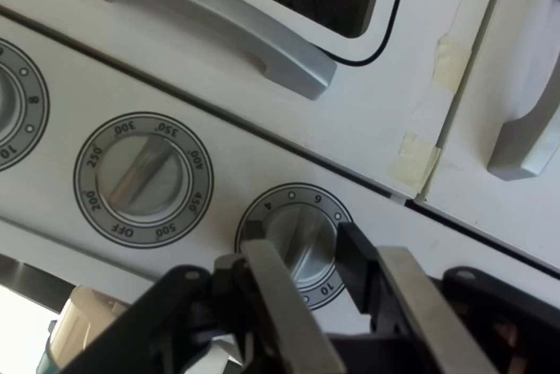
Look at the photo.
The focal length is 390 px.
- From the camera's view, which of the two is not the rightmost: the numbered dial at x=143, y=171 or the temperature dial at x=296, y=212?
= the numbered dial
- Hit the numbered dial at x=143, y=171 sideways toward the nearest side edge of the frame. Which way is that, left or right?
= left
